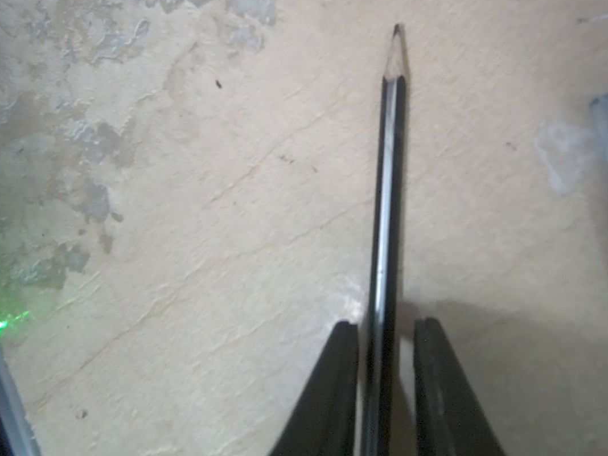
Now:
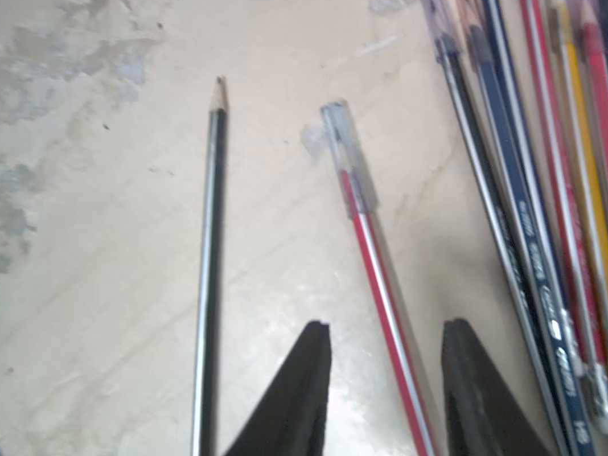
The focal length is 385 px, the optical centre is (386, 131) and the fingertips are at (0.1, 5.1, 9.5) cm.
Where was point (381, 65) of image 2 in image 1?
out of view
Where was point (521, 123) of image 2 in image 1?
out of view
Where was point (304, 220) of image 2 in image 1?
[547, 286]
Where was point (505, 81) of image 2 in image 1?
out of view
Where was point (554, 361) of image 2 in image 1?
out of view
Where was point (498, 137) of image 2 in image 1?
out of view
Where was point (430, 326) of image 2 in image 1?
out of view
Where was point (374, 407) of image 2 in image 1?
out of view
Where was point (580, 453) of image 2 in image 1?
out of view
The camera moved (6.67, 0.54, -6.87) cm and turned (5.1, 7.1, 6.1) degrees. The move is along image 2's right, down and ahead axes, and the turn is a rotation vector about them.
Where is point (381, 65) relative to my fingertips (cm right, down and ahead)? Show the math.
In image 1: out of view, so can't triangulate
Depth by eye ≈ 17.6 cm
Right of the camera ≈ -0.2 cm
Down from the camera ≈ -2.8 cm
From the fingertips = (right, down, depth) - fingertips = (-0.2, -2.8, 17.6) - (0.1, 5.1, 9.5) = (-0.3, -7.9, 8.1) cm
Would closing now pinch that exact spot? no
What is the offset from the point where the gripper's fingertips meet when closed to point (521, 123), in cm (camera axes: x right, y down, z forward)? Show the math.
In image 1: out of view, so can't triangulate
Depth by eye ≈ 15.2 cm
Right of the camera = (x - centre x) · depth / focal length = (521 - 386) · 15.2 / 385 = 5.3 cm
Down from the camera = (y - centre y) · depth / focal length = (123 - 131) · 15.2 / 385 = -0.3 cm
From the fingertips = (right, down, depth) - fingertips = (5.3, -0.3, 15.2) - (0.1, 5.1, 9.5) = (5.2, -5.4, 5.7) cm
Would closing now pinch that exact spot? no
